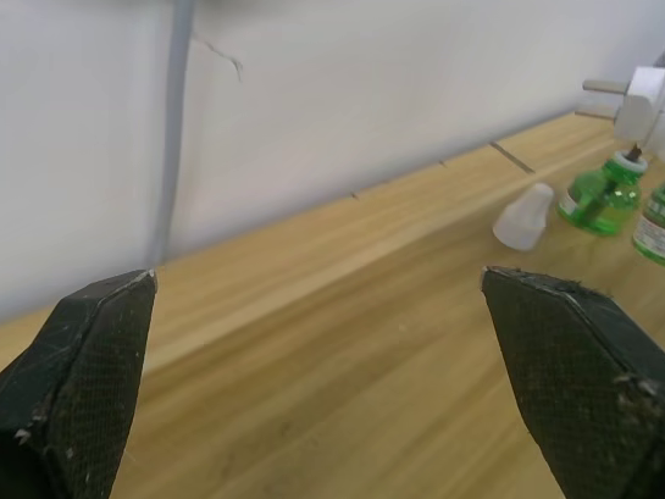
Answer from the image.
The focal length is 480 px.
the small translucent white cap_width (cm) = 2.6
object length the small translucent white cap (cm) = 4.4
